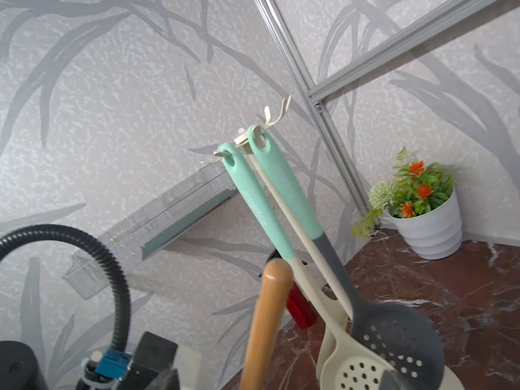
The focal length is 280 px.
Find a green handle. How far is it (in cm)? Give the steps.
Position in the image: (270, 157)
Edges: (251, 126), (318, 237)
Size in pixels = sqrt((318 - 251)^2 + (237 - 126)^2) = 130 px
Real size ≈ 11.8 cm
Depth = focal length * real size / size in pixels = 280 * 11.8 / 130 = 25.4 cm
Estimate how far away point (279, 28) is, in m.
0.679
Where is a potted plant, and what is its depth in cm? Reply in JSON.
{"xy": [416, 199], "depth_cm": 53.7}
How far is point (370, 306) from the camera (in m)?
0.320
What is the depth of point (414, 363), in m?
0.313
